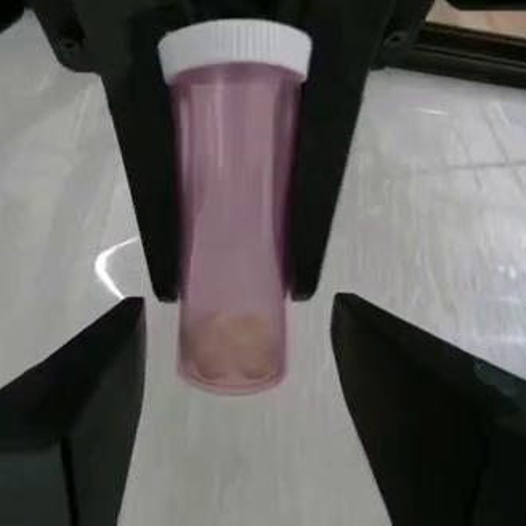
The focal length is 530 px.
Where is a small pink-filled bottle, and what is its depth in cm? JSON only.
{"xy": [238, 60], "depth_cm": 7.9}
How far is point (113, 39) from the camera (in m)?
0.09
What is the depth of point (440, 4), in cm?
58.7
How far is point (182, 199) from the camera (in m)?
0.09
